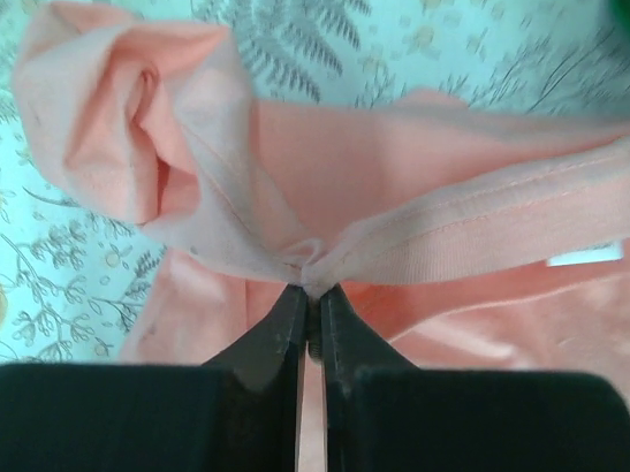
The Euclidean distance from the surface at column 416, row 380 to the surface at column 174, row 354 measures 20.8 centimetres.
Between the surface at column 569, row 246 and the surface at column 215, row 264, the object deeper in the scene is the surface at column 215, row 264.
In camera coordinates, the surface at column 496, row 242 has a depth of 15.1 centimetres.
